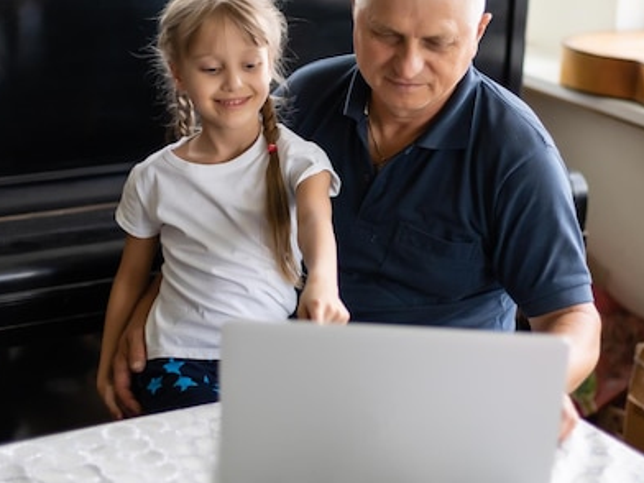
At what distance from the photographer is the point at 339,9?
2815 mm

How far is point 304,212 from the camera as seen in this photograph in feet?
6.70

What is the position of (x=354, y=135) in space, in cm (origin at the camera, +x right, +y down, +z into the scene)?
(5, -17, 220)

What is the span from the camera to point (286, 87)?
7.68 ft

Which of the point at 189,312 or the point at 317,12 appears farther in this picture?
the point at 317,12

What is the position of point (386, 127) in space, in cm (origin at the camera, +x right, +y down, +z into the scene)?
(10, -18, 219)

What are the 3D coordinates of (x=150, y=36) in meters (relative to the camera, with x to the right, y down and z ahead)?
(-0.33, -0.39, 2.65)

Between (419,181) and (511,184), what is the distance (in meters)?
0.15

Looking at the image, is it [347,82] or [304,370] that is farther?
[347,82]

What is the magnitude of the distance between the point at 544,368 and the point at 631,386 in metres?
1.66

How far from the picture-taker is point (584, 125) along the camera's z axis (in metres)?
3.46

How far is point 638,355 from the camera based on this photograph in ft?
9.67

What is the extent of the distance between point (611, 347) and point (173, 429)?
1.82 m

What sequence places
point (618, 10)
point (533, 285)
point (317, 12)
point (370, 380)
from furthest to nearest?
point (618, 10) → point (317, 12) → point (533, 285) → point (370, 380)

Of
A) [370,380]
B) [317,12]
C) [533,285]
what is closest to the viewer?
[370,380]

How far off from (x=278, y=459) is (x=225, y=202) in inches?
28.6

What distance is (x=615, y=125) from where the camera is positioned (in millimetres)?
3359

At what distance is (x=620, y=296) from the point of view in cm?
343

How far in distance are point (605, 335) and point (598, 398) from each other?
187mm

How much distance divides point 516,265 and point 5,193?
1.03 metres

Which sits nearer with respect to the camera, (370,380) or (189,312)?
(370,380)

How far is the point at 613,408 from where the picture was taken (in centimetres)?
320

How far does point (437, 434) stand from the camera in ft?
4.76
